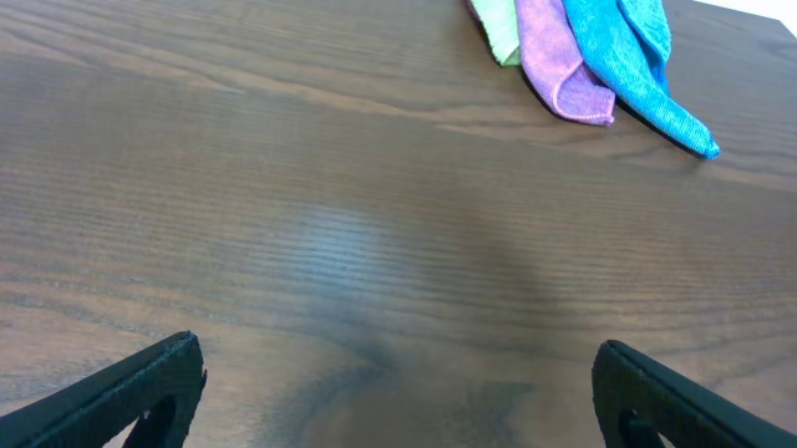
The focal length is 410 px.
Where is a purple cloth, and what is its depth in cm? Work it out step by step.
Position in the image: (579, 98)
Opposite edges: (531, 80), (579, 52)
Apparent span = sqrt((579 - 531)^2 + (80 - 52)^2) = 56 px
True span: about 4.9 cm
Distance = focal length * true span / apparent span = 410 * 4.9 / 56 = 35.9 cm
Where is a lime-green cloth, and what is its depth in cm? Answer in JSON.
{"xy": [507, 39], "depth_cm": 34.9}
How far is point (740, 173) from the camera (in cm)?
34.1
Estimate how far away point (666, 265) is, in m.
0.27
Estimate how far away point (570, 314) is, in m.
0.23
